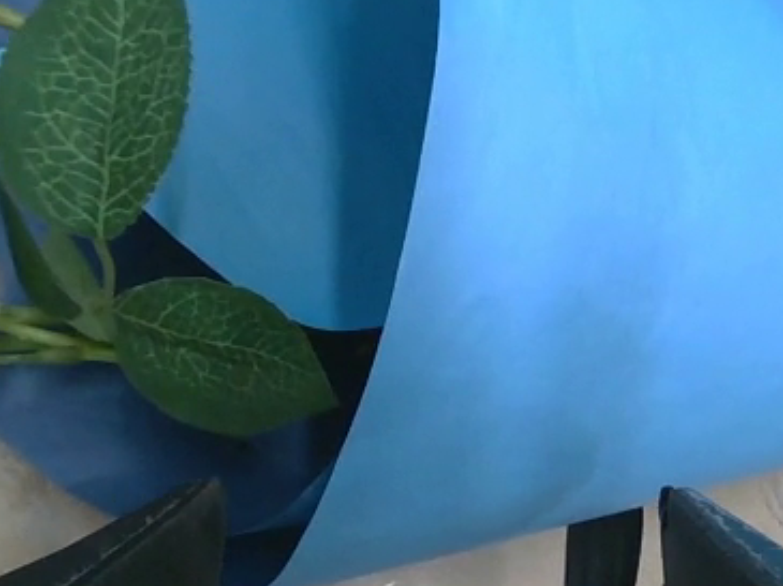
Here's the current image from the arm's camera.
### Taking max over x of the image's centre point and the broad leaf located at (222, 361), which would be picked, the centre or the object?
The centre

### After the wrist spins the camera 180 degrees about its viewing axis, where does the paper located at (511, 123) appear, right or left?
Left

